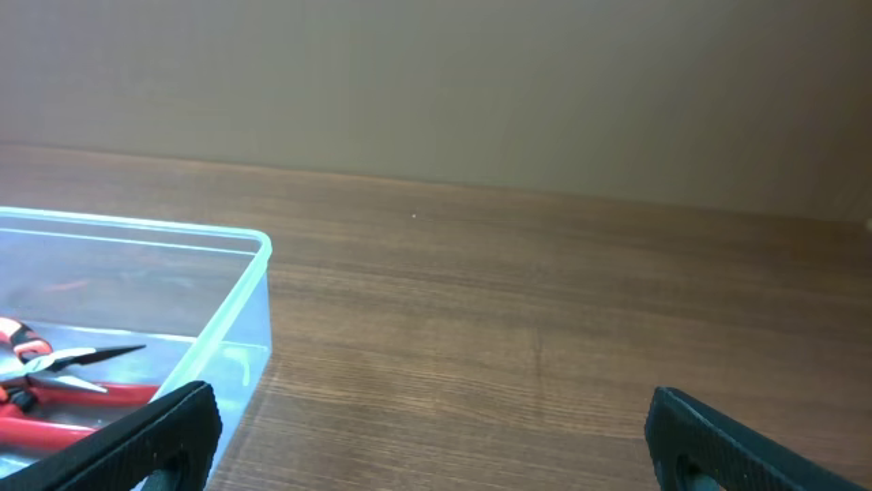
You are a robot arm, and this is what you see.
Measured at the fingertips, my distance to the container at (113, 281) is 33 cm.
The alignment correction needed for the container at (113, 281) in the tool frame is 24 cm left and 9 cm down.
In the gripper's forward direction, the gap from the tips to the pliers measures 14 cm.
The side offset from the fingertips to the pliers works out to 25 cm left.
